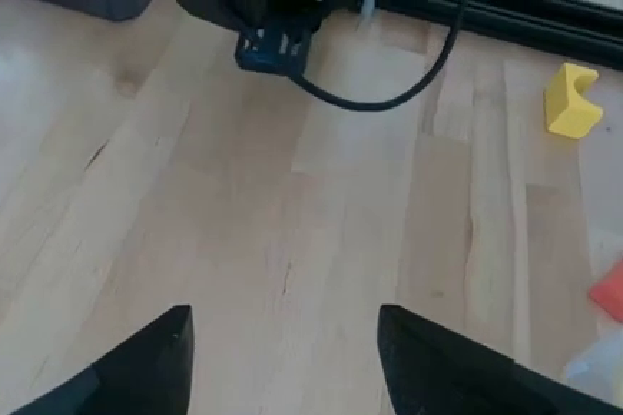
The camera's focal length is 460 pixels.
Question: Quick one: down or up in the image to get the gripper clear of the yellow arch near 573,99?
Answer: Down.

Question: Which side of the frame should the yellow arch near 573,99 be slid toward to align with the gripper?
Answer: Left.

